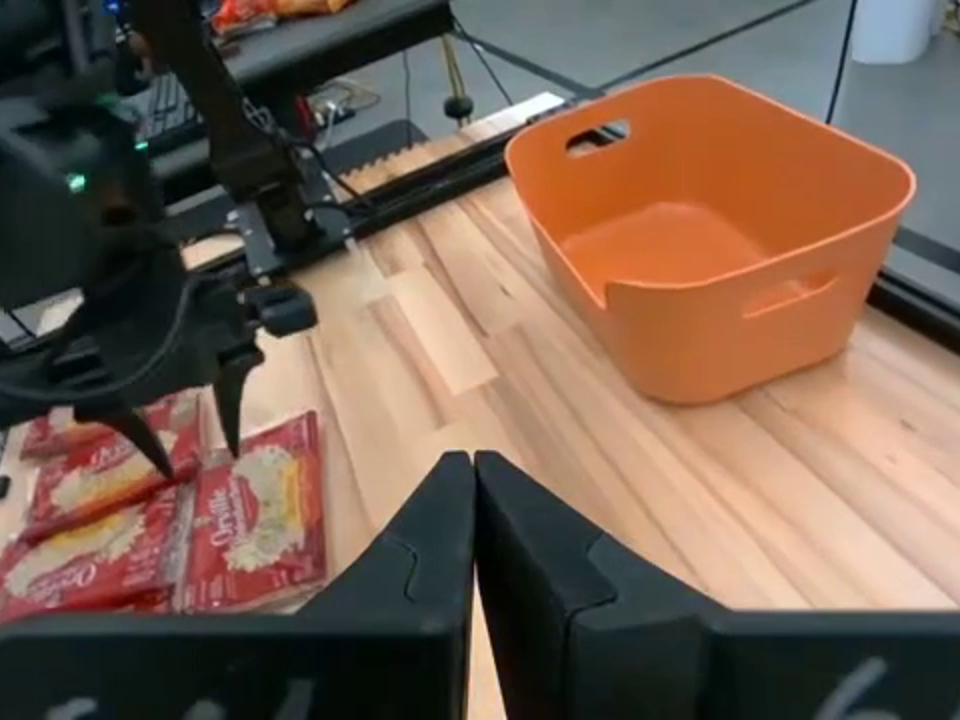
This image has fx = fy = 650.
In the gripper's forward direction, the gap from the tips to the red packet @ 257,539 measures 288 mm.
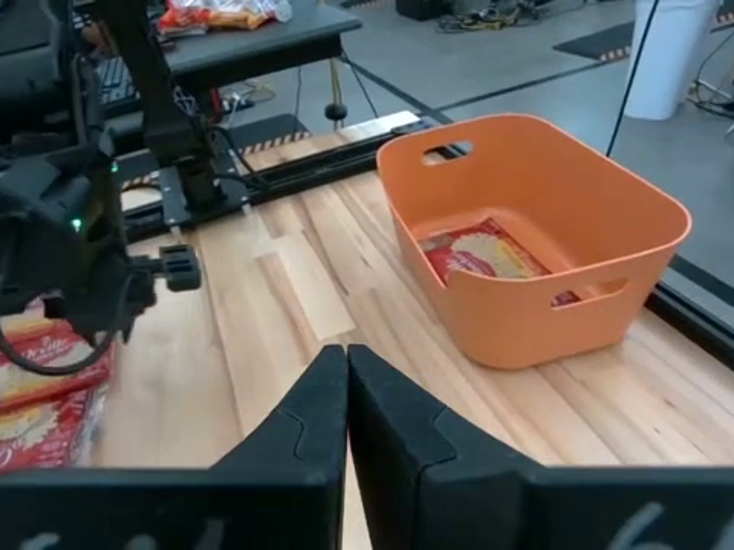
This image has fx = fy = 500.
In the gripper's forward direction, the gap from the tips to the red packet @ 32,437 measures 268 mm.
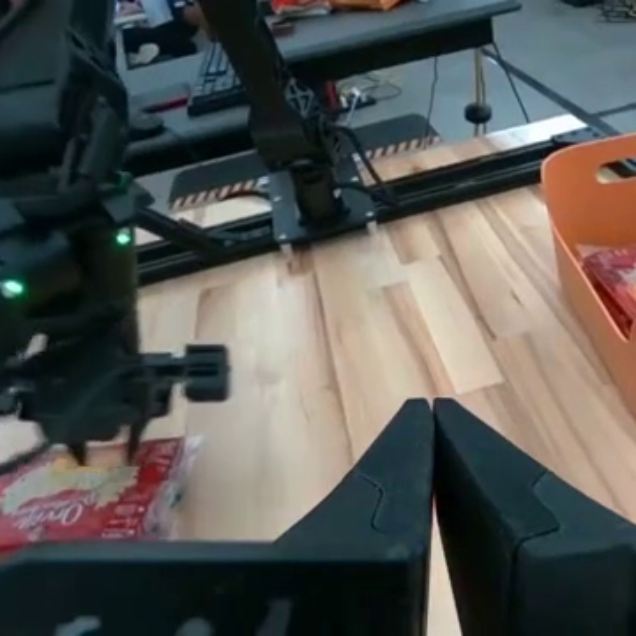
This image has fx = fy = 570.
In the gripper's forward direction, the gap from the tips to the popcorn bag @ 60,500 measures 261 mm.
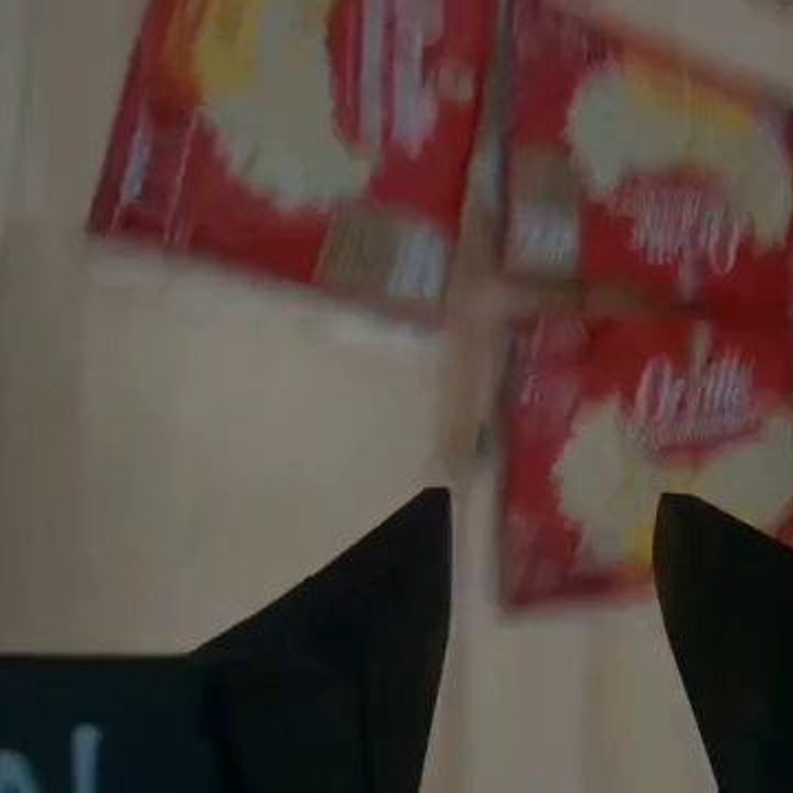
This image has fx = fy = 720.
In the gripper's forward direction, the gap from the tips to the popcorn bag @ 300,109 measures 154 mm.
